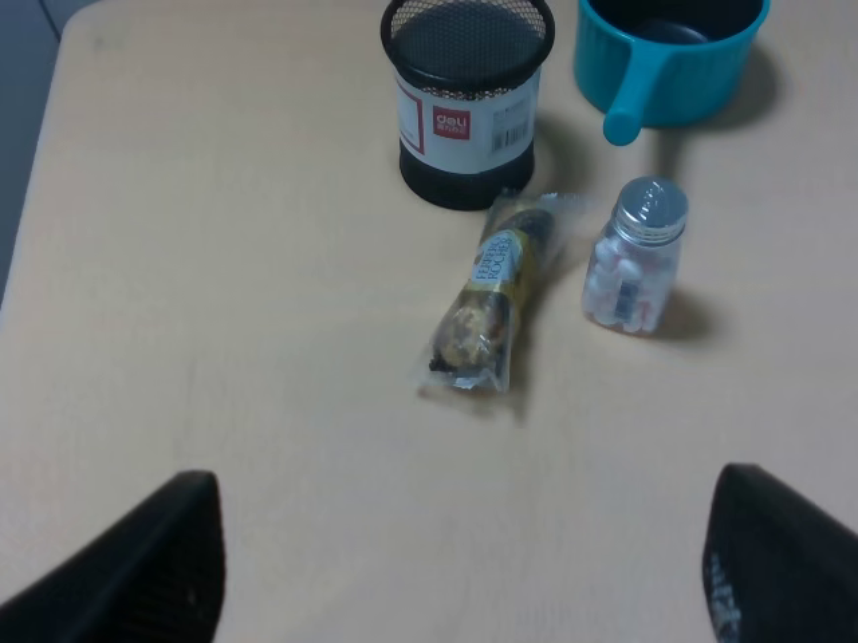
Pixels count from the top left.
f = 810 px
TCP lateral offset to the candy packet at 526,233 (centimetres; count right as positive) ... +4.5
in-plane offset from the gripper axis to the cup at 660,63 (centimetres; use signs: + is right and down) ... (+11.7, -3.3)
L/R offset from the fingertips to the bottle at 636,251 (centimetres; count right as positive) ... +9.0
the candy packet at 526,233 approach depth from the fingertips (centimetres) ... 30.2
fingertip approach offset of the bottle at 636,251 (centimetres) ... 25.5
